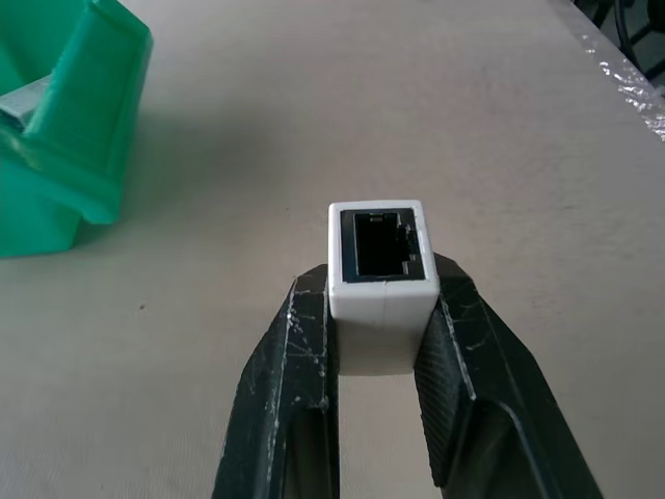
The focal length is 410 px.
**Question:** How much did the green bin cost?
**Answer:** The photo can't show what the green bin cost.

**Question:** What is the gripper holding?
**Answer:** A small block with a socket in its end

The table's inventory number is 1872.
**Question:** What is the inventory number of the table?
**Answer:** It is 1872

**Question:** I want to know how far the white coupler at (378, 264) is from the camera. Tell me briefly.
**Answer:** 81 millimeters from the camera.

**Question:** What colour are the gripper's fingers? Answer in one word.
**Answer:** Black

